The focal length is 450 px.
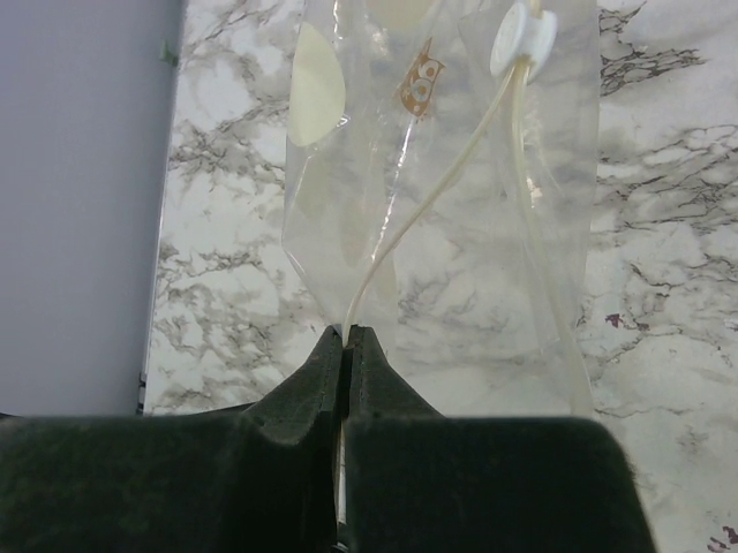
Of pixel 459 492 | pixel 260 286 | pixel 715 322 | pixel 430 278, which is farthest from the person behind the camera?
pixel 260 286

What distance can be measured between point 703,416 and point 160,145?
2.167 feet

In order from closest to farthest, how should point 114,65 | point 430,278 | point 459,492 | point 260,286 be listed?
1. point 459,492
2. point 430,278
3. point 260,286
4. point 114,65

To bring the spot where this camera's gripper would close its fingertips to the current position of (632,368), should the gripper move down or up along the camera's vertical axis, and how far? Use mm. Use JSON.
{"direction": "down", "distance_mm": 38}

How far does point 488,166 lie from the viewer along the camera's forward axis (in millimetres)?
346

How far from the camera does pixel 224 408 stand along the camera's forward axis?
49.0 centimetres

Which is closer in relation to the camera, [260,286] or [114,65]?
[260,286]

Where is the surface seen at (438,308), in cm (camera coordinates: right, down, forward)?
(5.3, 2.3, 36.4)

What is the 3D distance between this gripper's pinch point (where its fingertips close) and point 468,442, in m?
0.12

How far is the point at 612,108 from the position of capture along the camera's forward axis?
30.4cm

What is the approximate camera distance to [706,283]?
27.1cm

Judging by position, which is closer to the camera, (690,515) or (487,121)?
(690,515)

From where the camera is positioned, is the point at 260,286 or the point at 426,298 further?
the point at 260,286

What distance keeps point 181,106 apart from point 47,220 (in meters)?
0.21

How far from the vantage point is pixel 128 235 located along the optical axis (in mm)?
594

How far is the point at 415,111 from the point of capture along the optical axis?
38.1 centimetres

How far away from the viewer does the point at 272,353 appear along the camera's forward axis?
45.7 centimetres

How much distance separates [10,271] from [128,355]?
17.4 centimetres

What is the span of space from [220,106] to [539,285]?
0.41 meters

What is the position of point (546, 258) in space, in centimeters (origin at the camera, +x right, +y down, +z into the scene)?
(12.2, -1.5, 31.8)

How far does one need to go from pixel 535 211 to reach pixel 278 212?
0.837 ft

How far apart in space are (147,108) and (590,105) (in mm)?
550

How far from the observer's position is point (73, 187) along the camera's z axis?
53.5 cm

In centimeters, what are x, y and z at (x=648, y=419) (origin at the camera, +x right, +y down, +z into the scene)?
(17.5, 8.9, 28.3)

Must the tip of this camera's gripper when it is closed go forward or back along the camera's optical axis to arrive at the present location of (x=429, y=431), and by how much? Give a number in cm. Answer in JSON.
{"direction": "back", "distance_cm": 11.7}

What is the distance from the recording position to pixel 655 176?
28.8 cm

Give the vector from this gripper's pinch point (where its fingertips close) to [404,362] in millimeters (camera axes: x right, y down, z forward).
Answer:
(32, 49, 228)
